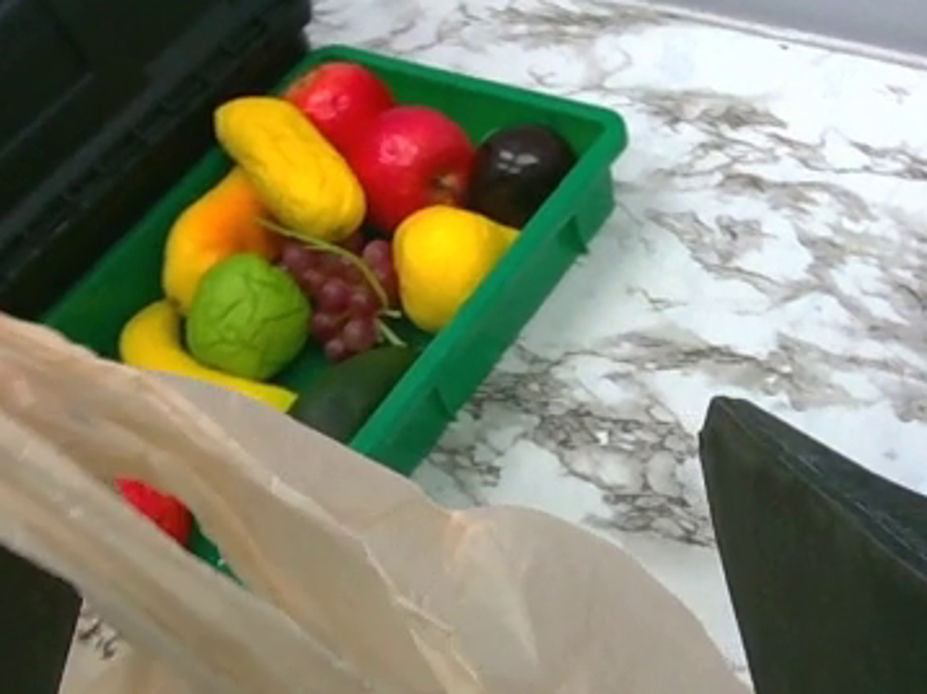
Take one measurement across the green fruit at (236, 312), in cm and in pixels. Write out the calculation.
Physical size ≈ 6.3 cm
Endpoints: (197, 293), (301, 345)
Size in pixels = √((301 - 197)² + (345 - 293)²) = 116 px
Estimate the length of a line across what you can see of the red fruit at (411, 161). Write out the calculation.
Physical size ≈ 6.6 cm
Endpoints: (362, 182), (467, 138)
Size in pixels = √((467 - 362)² + (182 - 138)²) = 114 px
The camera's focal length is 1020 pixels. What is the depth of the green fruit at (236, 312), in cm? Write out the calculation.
Depth = focal length · physical size / size in pixels = 1020 · 6.3 / 116 = 55.4 cm
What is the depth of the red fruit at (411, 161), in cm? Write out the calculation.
Depth = focal length · physical size / size in pixels = 1020 · 6.6 / 114 = 59.1 cm
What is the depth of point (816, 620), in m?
0.11
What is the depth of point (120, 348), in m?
0.62
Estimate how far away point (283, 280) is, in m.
0.56
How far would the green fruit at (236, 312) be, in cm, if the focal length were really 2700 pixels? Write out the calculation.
Depth = focal length · physical size / size in pixels = 2700 · 6.3 / 116 = 146.6 cm
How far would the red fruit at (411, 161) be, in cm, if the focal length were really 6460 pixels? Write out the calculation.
Depth = focal length · physical size / size in pixels = 6460 · 6.6 / 114 = 374.0 cm
